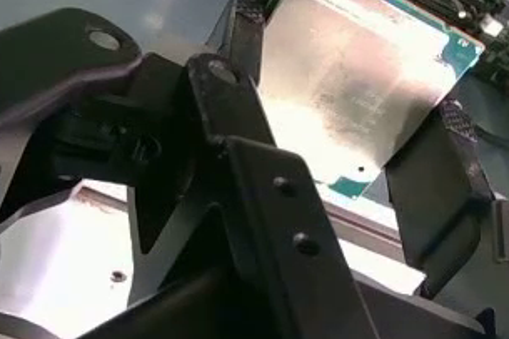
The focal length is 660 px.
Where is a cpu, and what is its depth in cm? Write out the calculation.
Pixel: (351, 89)
Edges: (263, 32), (418, 125)
Size in the image = √((418 − 263)² + (125 − 32)²) = 181 px
Real size ≈ 4.3 cm
Depth = focal length × real size / size in the image = 660 × 4.3 / 181 = 15.7 cm
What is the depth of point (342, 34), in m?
0.145
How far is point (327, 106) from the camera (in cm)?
15.3
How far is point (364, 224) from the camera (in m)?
0.216
